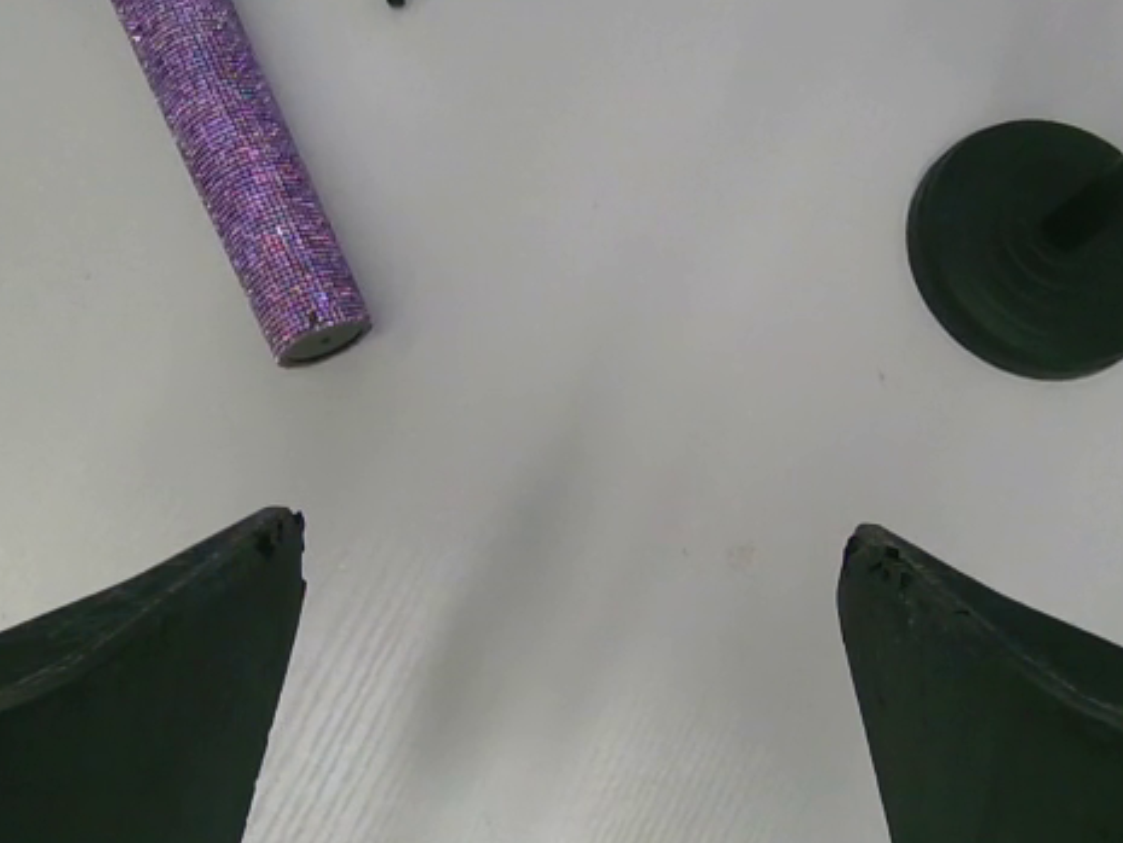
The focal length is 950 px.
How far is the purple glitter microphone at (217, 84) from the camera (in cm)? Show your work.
Actual span ≈ 3.8 cm
Edge pixels: (163, 111), (259, 65)
Span in the image = √((259 − 163)² + (111 − 65)²) = 106 px
Distance from the camera = focal length × actual span ÷ span in the image = 950 × 3.8 ÷ 106 = 34.1 cm
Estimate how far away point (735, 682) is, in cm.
33.4
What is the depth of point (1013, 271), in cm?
36.7
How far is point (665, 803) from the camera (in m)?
0.322
